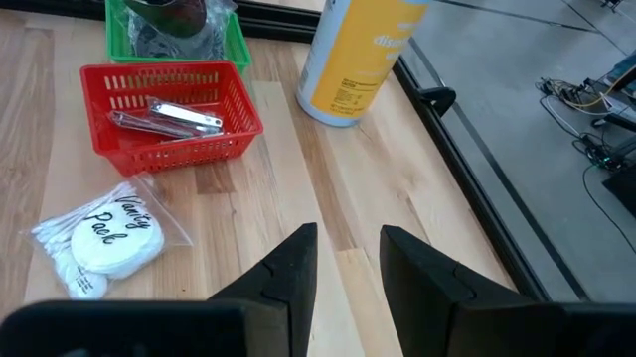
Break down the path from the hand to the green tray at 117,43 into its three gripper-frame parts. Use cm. About 23.5cm left, 7.4cm up and 29.2cm forward.
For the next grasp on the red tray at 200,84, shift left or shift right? I'm going with left.
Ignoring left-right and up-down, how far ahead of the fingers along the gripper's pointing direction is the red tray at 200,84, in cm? The red tray at 200,84 is 30.5cm ahead.
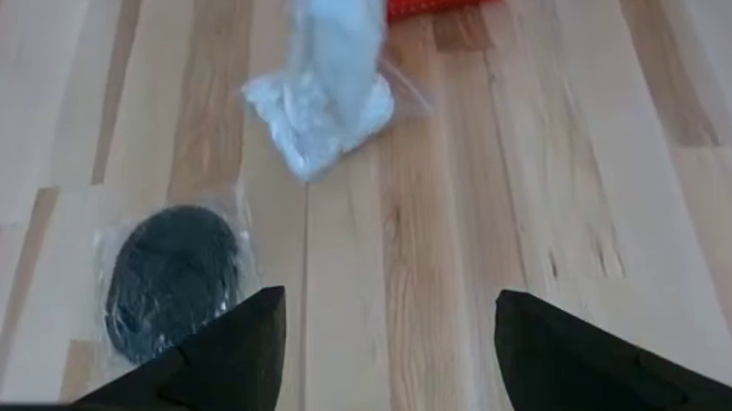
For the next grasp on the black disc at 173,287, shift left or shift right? I'm going with left.
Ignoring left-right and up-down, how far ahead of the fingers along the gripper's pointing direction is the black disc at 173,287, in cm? The black disc at 173,287 is 14.9cm ahead.
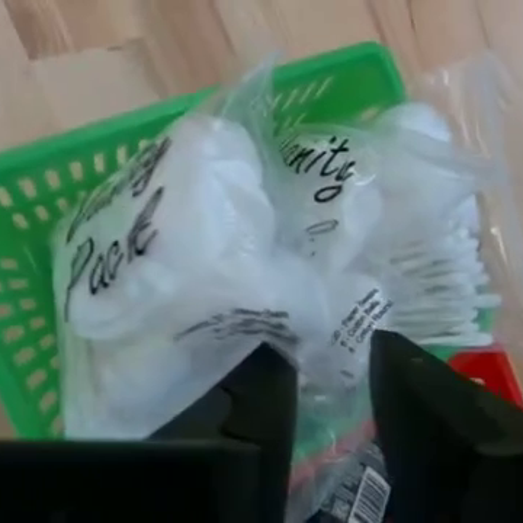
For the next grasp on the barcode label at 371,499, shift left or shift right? I'm going with right.
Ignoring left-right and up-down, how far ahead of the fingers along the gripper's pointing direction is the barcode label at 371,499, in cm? The barcode label at 371,499 is 4.0cm ahead.
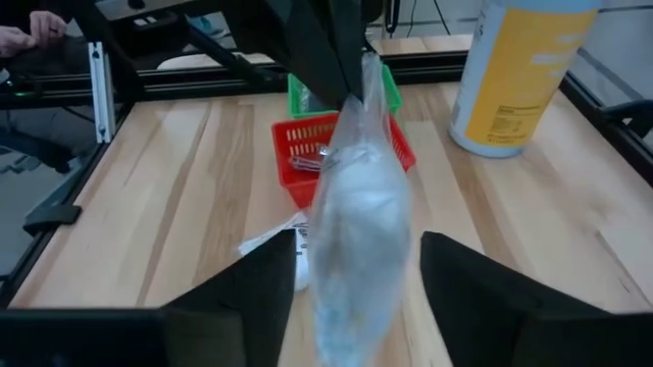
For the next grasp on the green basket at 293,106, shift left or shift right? I'm going with left.
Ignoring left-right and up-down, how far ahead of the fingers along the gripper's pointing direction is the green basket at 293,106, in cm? The green basket at 293,106 is 36.5cm ahead.
